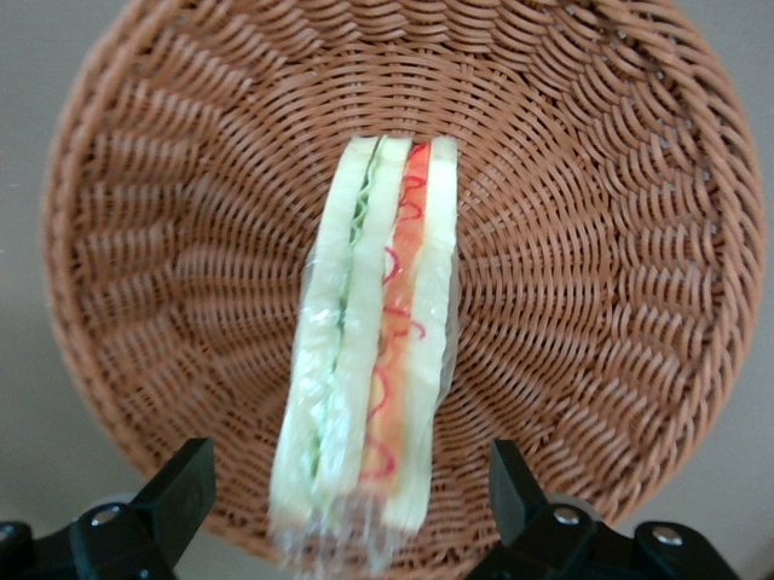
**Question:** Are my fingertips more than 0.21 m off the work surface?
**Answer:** no

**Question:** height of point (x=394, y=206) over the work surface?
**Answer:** about 0.066 m

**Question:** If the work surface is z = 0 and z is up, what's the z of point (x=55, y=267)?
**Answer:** about 0.051 m

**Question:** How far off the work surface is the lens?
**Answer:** about 0.238 m

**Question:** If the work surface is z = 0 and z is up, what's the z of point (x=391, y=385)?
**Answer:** about 0.104 m

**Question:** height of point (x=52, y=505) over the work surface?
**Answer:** about 0.000 m

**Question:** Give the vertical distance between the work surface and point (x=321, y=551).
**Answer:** about 0.125 m

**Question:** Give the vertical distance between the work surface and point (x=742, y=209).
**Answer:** about 0.052 m

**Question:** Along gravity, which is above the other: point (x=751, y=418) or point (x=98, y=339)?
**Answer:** point (x=98, y=339)

